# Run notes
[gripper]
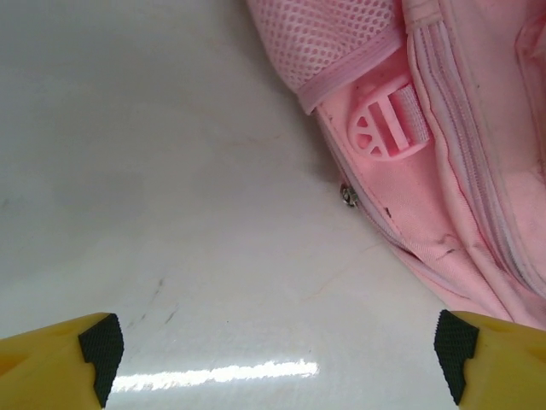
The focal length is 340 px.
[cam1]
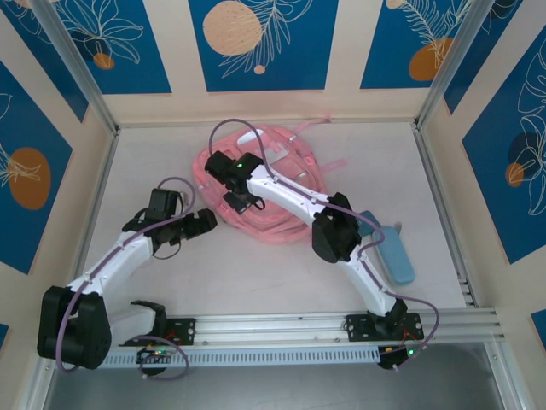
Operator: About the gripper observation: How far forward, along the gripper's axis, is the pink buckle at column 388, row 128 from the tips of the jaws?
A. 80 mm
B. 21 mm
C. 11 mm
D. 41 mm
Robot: A
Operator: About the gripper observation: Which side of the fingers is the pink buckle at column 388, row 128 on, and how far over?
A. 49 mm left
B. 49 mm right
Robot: B
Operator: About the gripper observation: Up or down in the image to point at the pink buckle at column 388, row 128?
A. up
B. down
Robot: A
